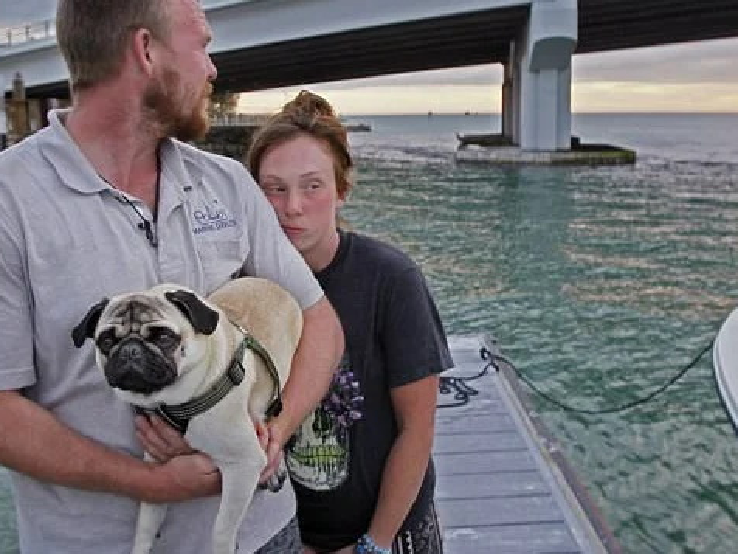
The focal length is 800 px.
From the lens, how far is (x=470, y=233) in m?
18.2

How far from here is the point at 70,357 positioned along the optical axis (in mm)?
1691

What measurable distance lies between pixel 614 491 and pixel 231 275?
4855 mm

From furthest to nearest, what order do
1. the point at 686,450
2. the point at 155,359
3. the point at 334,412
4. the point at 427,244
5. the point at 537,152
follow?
1. the point at 537,152
2. the point at 427,244
3. the point at 686,450
4. the point at 334,412
5. the point at 155,359

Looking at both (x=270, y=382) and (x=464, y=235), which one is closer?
(x=270, y=382)

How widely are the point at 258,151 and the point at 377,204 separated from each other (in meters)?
21.6

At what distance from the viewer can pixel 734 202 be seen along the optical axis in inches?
929

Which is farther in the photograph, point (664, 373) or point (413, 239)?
point (413, 239)

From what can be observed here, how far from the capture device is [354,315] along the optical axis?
93.0 inches

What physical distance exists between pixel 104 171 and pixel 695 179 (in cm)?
3219

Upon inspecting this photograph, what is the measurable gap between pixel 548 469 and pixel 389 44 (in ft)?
120

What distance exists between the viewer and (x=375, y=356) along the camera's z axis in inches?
94.3

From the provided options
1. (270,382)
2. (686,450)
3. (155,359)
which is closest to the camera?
(155,359)

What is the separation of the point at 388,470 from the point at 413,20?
31.6m

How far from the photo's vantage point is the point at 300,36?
33.9 meters

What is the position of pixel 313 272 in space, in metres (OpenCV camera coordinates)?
(-0.17, -0.01, 2.41)

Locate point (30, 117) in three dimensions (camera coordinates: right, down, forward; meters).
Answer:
(-12.63, -5.95, 29.93)

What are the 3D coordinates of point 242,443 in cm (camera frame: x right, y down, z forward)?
(-27, 36, 172)

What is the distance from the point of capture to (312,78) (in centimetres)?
5437

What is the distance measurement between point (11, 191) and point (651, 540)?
4956mm

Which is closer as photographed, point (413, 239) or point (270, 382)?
point (270, 382)

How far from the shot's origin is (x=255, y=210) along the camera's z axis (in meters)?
2.06

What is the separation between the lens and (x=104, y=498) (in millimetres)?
1783
